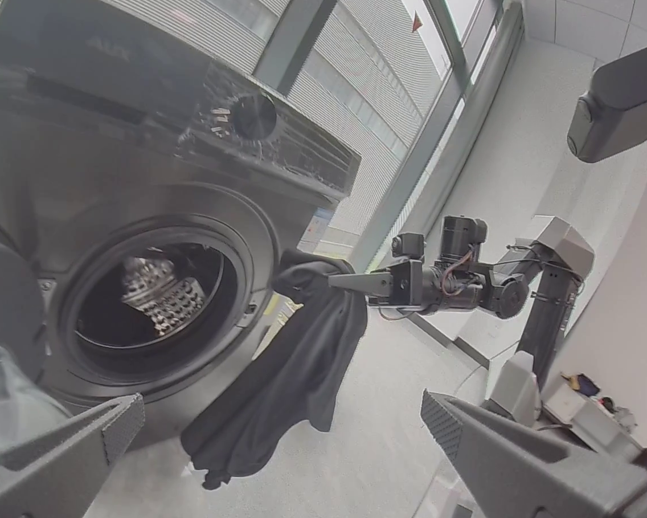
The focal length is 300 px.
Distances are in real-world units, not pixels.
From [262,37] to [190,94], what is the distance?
896 mm

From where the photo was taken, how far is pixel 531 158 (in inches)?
80.91

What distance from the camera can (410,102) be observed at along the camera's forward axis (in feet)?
5.913

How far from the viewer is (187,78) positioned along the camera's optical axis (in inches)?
10.08

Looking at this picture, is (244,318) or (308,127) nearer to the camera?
(308,127)

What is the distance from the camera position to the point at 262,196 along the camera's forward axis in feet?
1.425

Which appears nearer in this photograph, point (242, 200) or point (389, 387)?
point (242, 200)

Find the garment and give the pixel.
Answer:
[287, 376]

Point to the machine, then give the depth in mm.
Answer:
(71, 121), 194 mm

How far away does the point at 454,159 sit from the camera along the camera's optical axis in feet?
7.195

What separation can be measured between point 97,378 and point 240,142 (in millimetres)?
436

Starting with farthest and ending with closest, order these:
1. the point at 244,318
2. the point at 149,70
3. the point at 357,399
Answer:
1. the point at 357,399
2. the point at 244,318
3. the point at 149,70

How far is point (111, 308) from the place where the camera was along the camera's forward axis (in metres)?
0.575

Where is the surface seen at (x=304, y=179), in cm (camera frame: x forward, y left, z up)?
(47.3, 2.8, 13.0)

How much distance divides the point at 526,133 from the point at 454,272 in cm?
244.4

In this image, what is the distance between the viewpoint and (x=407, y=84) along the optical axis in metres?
1.668

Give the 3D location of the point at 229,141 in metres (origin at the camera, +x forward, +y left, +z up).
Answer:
(0.332, 0.112, 0.144)

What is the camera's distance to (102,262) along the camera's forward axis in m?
0.299

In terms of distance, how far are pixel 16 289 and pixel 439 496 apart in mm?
1387
